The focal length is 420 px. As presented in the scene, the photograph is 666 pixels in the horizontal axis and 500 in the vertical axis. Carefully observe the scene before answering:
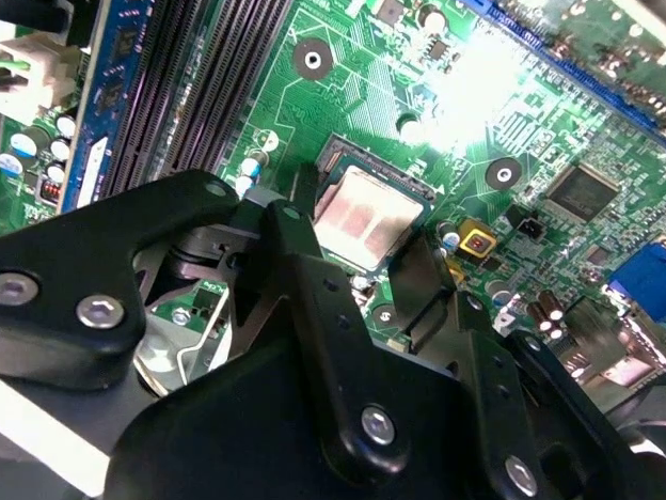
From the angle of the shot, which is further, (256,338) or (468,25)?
(468,25)

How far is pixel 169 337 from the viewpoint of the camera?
201 mm

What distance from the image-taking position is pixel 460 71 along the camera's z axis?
129 mm

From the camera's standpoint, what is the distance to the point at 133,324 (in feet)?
0.211

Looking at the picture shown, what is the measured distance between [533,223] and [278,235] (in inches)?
3.80

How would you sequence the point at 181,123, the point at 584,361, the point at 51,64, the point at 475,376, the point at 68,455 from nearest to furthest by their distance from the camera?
the point at 68,455
the point at 475,376
the point at 51,64
the point at 181,123
the point at 584,361

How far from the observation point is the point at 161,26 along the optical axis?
0.117m

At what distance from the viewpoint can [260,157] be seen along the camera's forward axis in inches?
5.69

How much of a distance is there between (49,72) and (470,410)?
0.133 m

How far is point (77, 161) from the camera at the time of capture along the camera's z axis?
0.113 metres

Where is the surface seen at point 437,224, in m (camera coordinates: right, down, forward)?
(0.039, -0.009, 0.159)

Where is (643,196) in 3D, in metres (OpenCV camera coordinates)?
(0.112, -0.019, 0.152)

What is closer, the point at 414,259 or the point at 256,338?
the point at 256,338

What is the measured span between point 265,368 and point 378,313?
0.384 ft

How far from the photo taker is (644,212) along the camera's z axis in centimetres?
15.5

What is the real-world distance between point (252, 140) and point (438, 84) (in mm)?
63

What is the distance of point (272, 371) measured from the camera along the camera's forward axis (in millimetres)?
71

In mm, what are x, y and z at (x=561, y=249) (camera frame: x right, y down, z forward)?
(89, 0, 165)

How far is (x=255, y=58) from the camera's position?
4.95 inches

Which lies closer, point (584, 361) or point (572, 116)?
point (572, 116)

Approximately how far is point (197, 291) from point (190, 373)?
42 millimetres

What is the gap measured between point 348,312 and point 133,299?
39mm

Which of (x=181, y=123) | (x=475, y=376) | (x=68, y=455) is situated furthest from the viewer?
(x=181, y=123)
